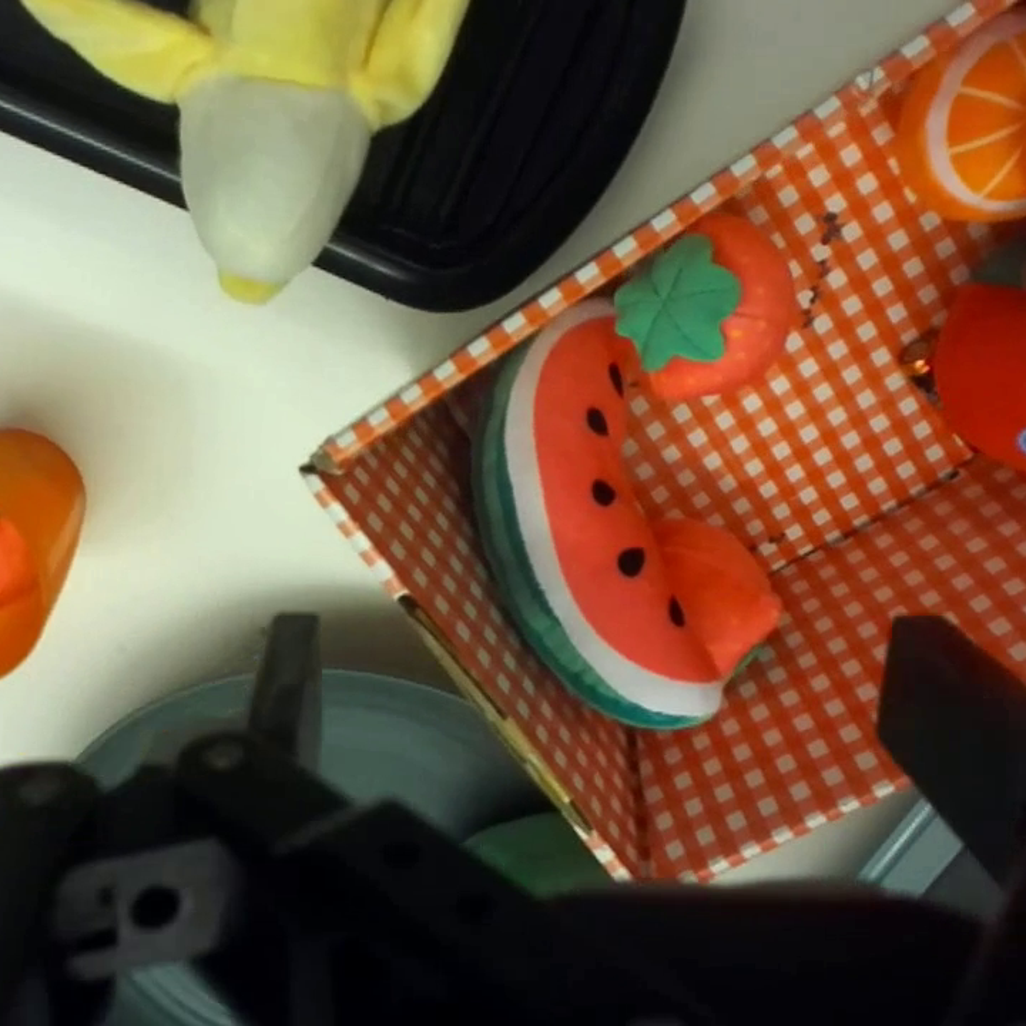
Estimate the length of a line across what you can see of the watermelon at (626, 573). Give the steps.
Actual size ≈ 11.9 cm
Edges: (508, 370), (710, 718)
Size in pixels = √((710 − 508)² + (718 − 370)²) = 402 px
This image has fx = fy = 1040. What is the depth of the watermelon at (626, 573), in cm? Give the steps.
Depth = focal length × actual size ÷ size in pixels = 1040 × 11.9 ÷ 402 = 30.8 cm
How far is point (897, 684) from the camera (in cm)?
15.5
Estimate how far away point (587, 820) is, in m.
0.316
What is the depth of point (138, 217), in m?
0.355
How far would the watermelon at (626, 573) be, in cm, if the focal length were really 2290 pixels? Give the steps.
Depth = focal length × actual size ÷ size in pixels = 2290 × 11.9 ÷ 402 = 67.8 cm
